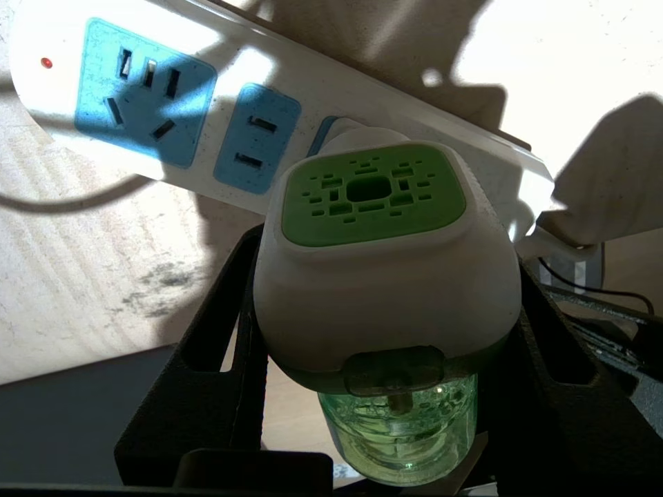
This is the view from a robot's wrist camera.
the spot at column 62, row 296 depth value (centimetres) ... 20.5
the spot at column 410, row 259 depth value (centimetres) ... 8.0
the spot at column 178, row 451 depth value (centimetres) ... 7.1
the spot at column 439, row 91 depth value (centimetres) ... 16.7
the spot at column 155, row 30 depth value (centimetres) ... 12.4
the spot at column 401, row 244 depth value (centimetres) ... 8.1
